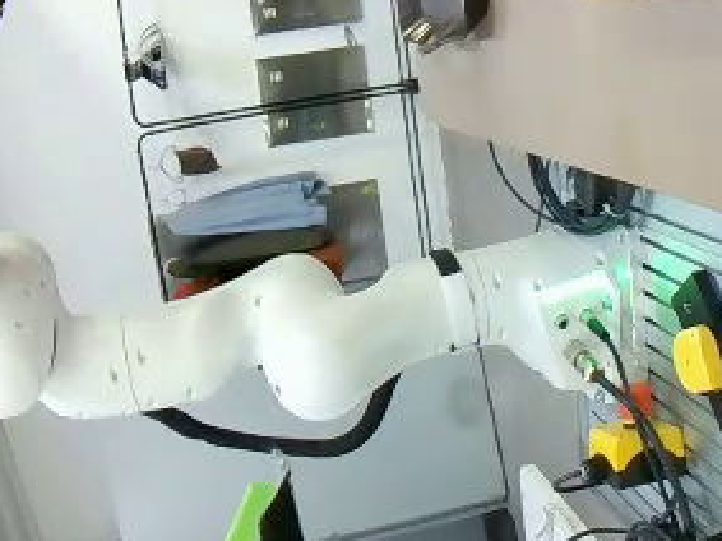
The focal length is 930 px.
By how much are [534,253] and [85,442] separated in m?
4.402

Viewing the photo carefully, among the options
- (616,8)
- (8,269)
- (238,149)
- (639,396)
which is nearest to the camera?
(616,8)

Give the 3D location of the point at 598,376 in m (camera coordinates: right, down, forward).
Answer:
(0.254, 0.116, 0.972)

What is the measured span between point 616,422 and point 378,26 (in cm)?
371.9

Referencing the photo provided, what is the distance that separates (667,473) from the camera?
88.4 cm

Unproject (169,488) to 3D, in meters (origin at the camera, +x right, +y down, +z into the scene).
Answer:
(-1.098, 1.209, 5.054)

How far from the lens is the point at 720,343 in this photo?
2.523 feet

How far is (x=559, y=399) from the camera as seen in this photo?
3540mm

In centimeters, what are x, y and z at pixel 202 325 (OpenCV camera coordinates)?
(-16.6, 5.7, 95.8)

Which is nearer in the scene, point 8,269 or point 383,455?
point 8,269

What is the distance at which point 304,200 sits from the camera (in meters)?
4.487

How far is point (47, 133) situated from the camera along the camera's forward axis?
4.337 metres

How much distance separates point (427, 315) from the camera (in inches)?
38.67

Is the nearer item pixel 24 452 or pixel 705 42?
pixel 705 42

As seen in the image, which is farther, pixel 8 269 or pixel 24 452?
pixel 24 452

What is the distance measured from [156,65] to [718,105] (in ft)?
13.448

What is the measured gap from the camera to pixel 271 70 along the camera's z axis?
4.413 meters

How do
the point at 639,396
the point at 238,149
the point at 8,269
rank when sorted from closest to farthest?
the point at 8,269, the point at 639,396, the point at 238,149

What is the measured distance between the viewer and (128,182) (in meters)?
4.414

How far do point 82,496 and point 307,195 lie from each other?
7.106 feet

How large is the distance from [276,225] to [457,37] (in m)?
3.547

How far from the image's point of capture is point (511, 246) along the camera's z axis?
40.06 inches

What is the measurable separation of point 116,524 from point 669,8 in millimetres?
5147
